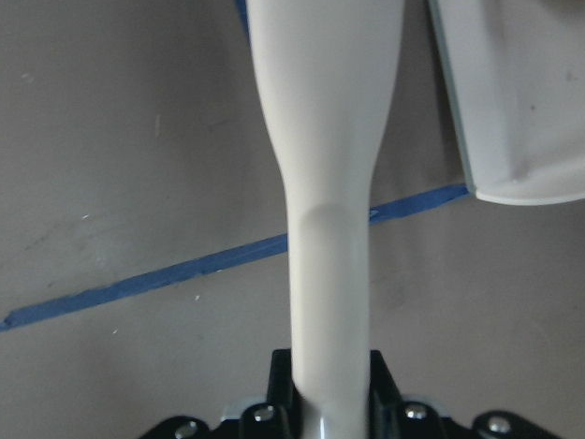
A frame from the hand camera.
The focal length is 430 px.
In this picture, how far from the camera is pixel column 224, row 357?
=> approx. 24.7 centimeters
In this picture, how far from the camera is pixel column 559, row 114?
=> approx. 21.8 centimeters
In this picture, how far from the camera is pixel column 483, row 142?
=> approx. 21.9 centimeters
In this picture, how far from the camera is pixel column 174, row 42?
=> approx. 20.5 centimeters
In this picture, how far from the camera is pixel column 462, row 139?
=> approx. 22.2 centimeters
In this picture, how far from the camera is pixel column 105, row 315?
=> approx. 23.7 centimeters
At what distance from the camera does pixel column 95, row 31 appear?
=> approx. 20.2 centimeters
